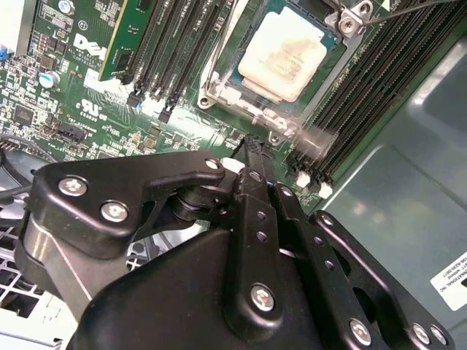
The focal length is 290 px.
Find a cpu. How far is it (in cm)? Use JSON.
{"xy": [284, 53], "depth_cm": 16.9}
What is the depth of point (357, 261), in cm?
10.2
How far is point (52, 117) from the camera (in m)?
0.191
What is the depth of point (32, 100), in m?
0.187
